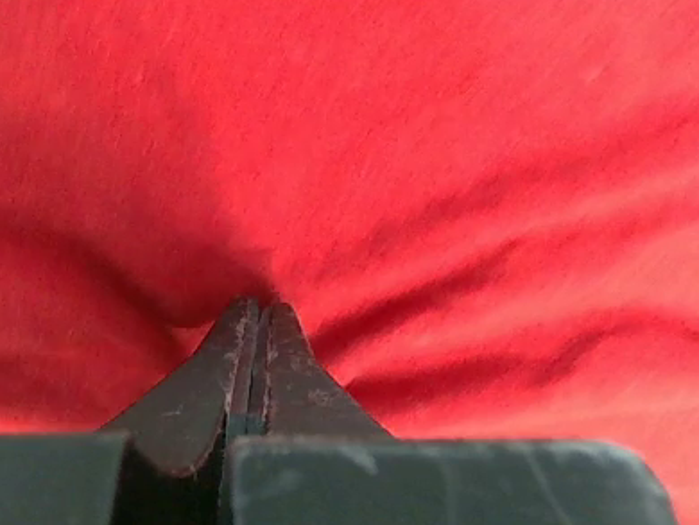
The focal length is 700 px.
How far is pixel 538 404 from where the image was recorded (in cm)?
19.0

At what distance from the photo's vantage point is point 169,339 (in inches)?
5.87

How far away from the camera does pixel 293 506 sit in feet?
0.106

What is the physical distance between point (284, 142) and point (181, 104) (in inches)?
0.83

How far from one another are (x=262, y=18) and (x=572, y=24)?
62 mm

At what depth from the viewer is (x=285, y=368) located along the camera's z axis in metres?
0.101

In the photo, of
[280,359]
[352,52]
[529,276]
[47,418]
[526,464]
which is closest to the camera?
[526,464]

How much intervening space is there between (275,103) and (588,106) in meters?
0.068

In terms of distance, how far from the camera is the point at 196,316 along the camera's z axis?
0.486 ft

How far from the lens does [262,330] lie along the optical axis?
0.123 meters

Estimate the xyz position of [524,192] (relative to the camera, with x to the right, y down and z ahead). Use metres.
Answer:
(0.039, -0.016, 0.159)

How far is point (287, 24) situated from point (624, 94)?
0.076m

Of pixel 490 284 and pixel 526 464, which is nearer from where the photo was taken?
pixel 526 464

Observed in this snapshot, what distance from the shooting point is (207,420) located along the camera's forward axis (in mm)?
82

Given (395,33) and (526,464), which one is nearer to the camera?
(526,464)

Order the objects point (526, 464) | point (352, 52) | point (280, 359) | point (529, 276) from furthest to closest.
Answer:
point (529, 276)
point (352, 52)
point (280, 359)
point (526, 464)

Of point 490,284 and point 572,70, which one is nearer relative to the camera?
point 572,70

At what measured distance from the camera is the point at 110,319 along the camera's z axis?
0.141 metres

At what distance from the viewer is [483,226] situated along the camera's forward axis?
6.28 inches

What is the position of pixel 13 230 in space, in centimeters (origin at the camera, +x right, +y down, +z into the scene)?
(-6.2, -0.6, 12.5)

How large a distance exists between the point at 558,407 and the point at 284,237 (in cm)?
9.5

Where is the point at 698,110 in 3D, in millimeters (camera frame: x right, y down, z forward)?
(78, -34, 161)
